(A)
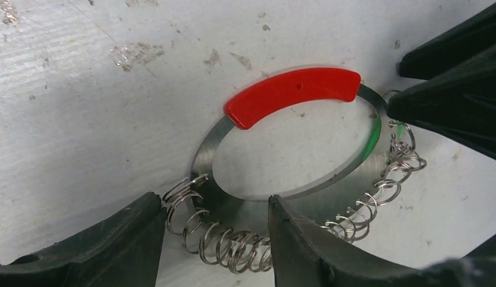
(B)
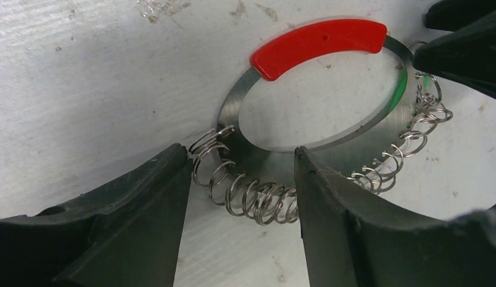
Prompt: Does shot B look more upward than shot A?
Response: No.

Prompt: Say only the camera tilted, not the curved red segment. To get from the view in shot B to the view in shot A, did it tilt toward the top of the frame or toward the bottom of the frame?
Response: Toward the top of the frame.

